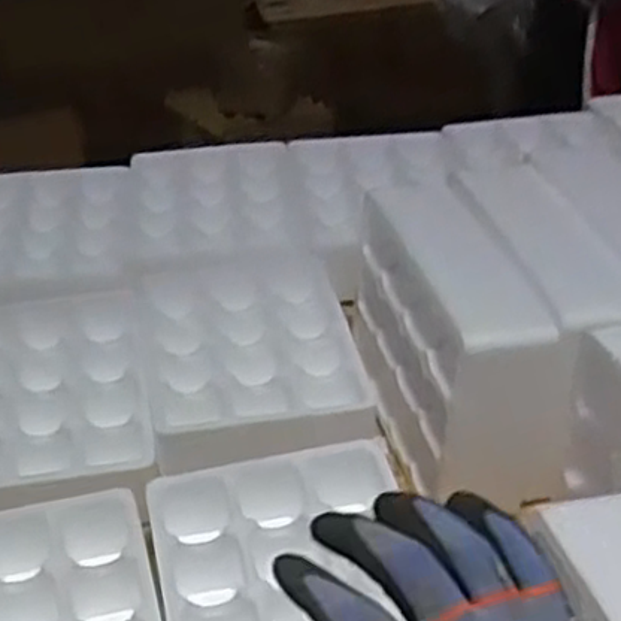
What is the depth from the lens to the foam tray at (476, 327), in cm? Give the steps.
Edges: (415, 184), (512, 509)
Actual size across the view ≈ 27.3 cm
Apparent size = √((512 − 415)² + (509 − 184)²) = 339 px
Focal length ≈ 980 px
Depth = focal length × actual size ÷ apparent size = 980 × 27.3 ÷ 339 = 78.9 cm
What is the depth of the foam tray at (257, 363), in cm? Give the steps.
Edges: (145, 377), (353, 337)
Actual size across the view ≈ 19.2 cm
Apparent size = √((353 − 145)² + (377 − 337)²) = 212 px
Depth = focal length × actual size ÷ apparent size = 980 × 19.2 ÷ 212 = 88.8 cm
